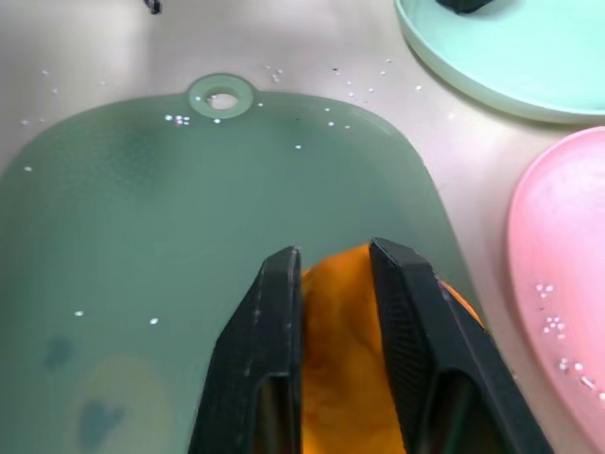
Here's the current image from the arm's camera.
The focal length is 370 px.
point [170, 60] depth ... 8.9 in
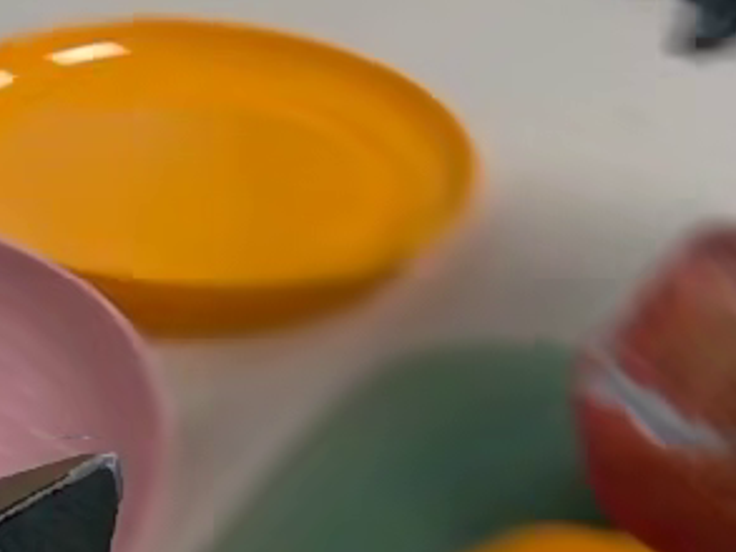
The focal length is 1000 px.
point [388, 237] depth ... 13.6 in
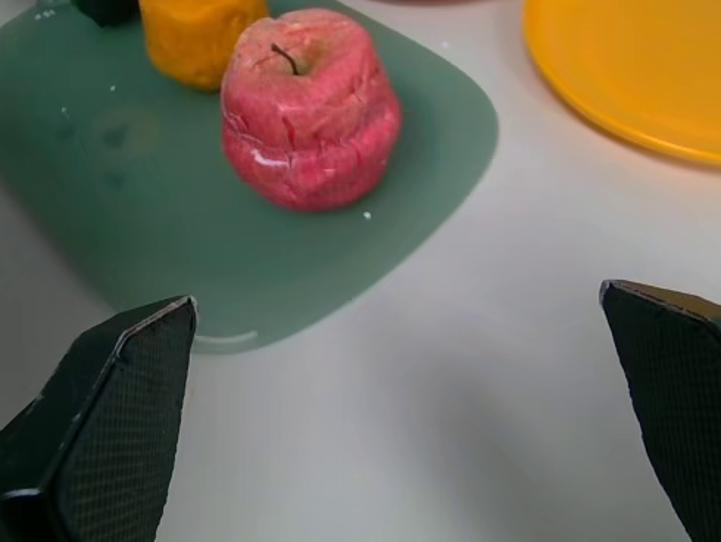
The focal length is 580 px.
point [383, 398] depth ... 8.8 in
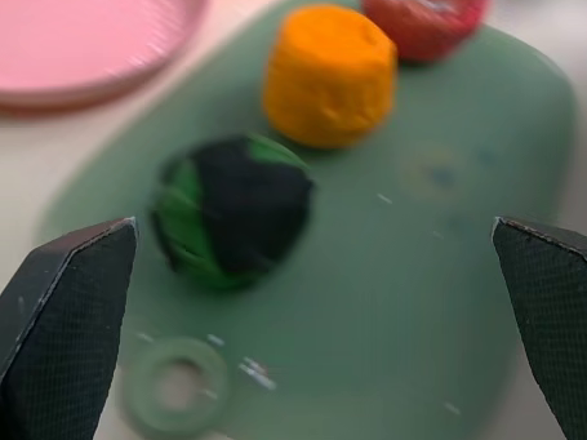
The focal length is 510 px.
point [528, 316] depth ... 3.7 in
